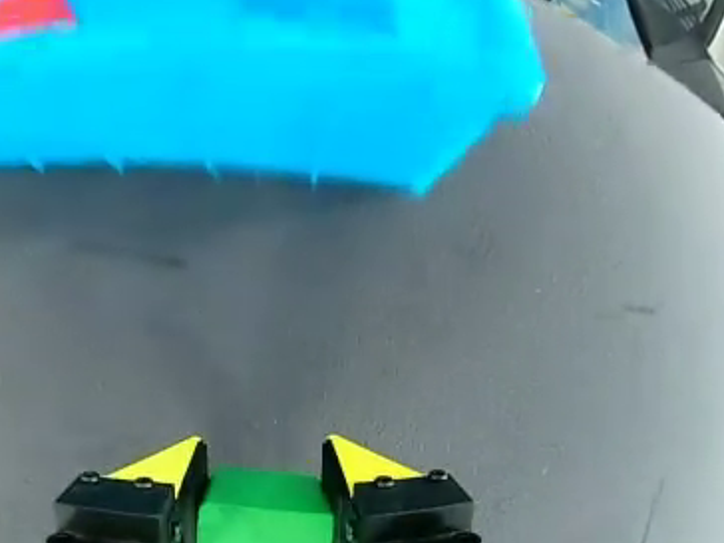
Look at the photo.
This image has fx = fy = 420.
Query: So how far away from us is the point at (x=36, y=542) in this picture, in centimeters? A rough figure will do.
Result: 9
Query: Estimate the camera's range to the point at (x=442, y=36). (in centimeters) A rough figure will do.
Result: 11
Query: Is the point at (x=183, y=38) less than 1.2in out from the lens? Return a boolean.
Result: false
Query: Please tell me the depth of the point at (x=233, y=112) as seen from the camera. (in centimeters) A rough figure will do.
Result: 10
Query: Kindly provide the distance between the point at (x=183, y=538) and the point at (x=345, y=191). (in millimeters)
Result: 113
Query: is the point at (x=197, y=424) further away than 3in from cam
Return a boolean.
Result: true
